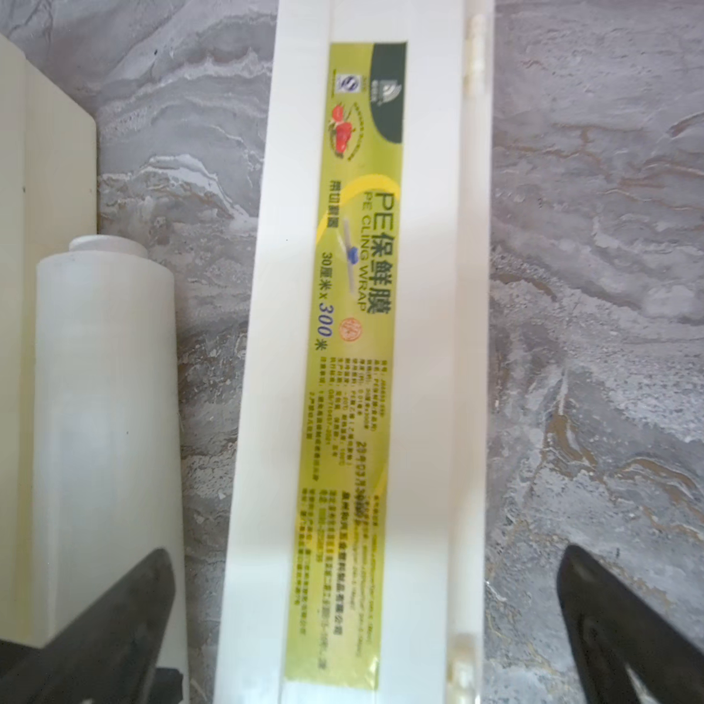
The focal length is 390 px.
claw tip to the plastic wrap roll distance - 164mm
